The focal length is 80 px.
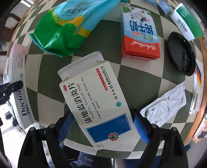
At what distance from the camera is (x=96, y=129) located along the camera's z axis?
0.101 metres

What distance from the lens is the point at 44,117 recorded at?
0.168 meters

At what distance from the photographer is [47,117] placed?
166 mm
